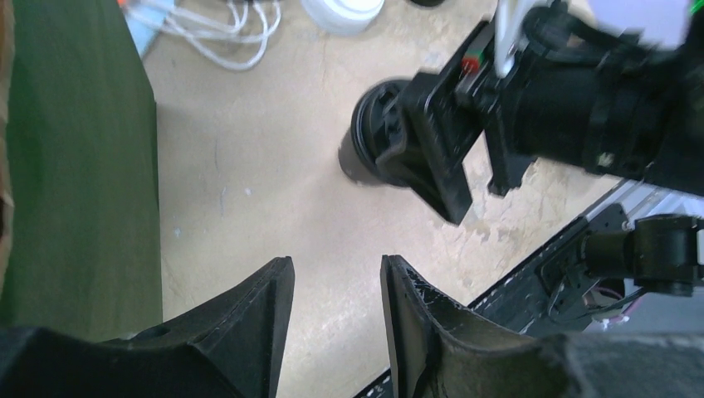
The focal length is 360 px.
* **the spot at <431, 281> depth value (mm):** 408
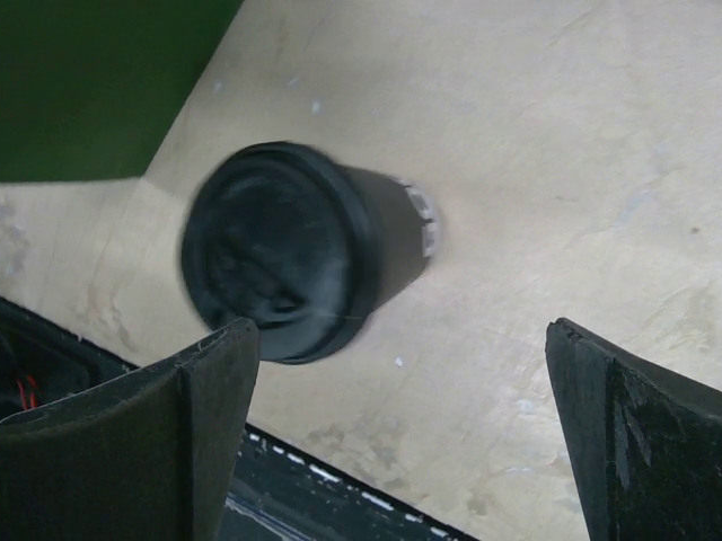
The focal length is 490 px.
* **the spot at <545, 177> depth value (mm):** 255
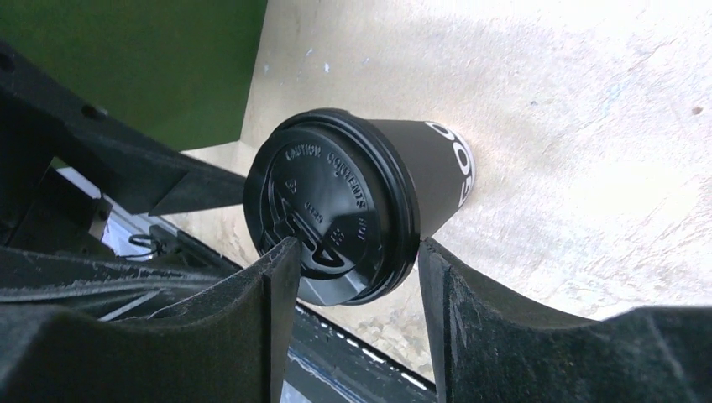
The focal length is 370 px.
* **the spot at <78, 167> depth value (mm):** 170
